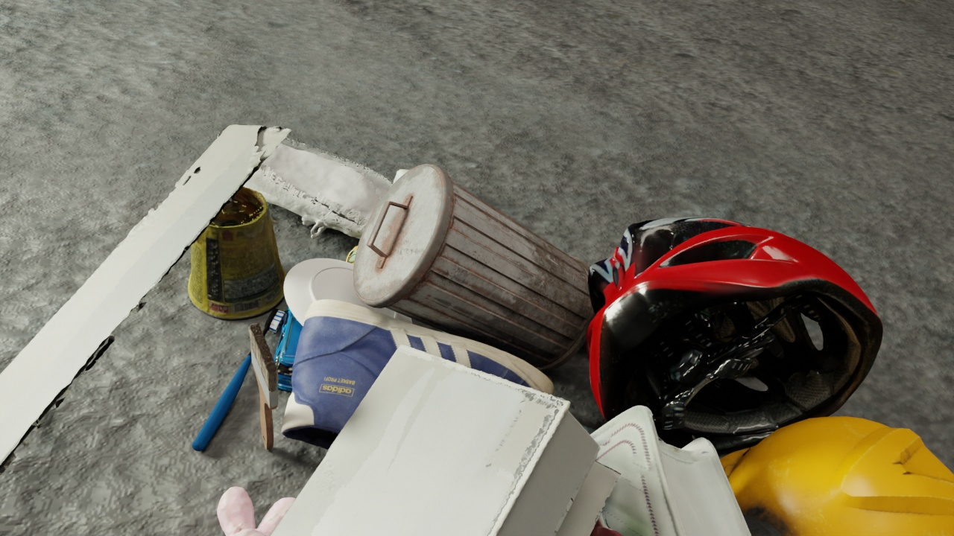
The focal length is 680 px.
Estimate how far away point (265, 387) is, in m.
0.518
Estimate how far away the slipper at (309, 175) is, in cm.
79.8
